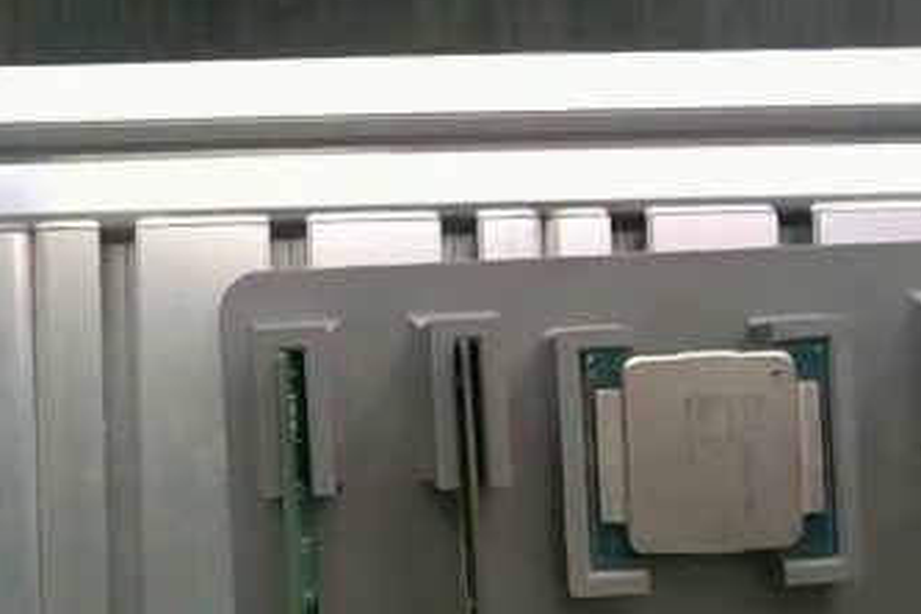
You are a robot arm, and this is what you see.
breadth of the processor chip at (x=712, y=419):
0.038 metres.
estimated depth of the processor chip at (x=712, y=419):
0.233 metres.
